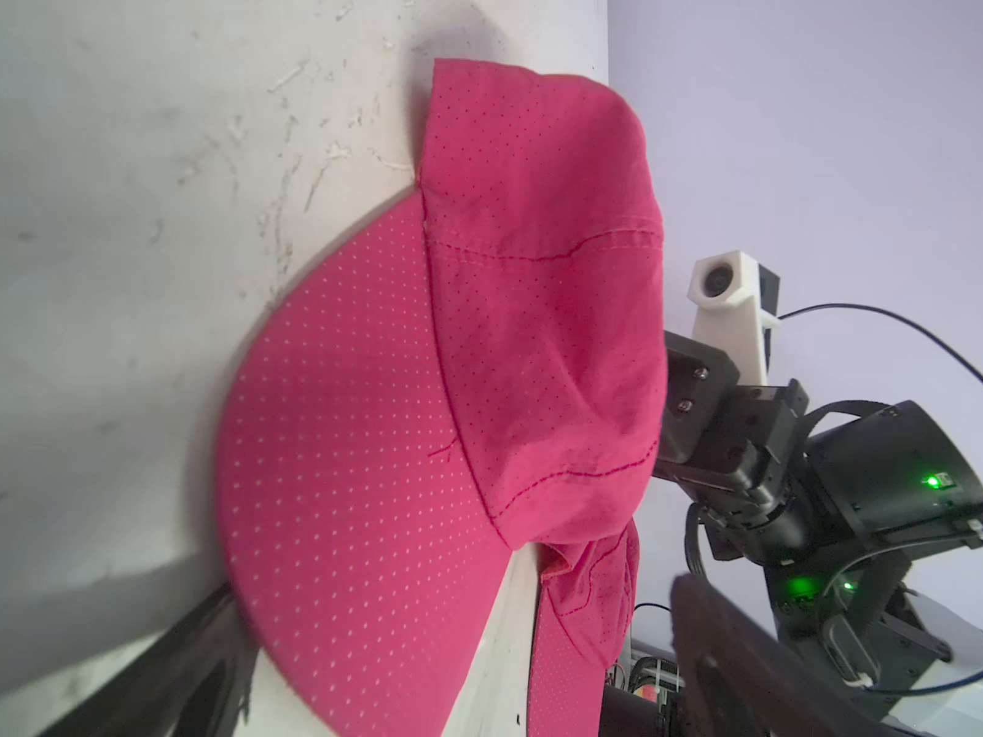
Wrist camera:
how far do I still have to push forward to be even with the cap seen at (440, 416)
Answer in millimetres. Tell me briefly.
Approx. 54 mm.

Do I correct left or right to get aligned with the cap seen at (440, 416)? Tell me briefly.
Going by the photo, left.

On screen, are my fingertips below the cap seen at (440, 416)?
Yes.

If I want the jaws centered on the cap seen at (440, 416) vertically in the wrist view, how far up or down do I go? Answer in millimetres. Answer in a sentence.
It's 10 mm up.

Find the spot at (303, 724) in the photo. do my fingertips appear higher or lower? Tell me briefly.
The fingertips are higher in the photo.

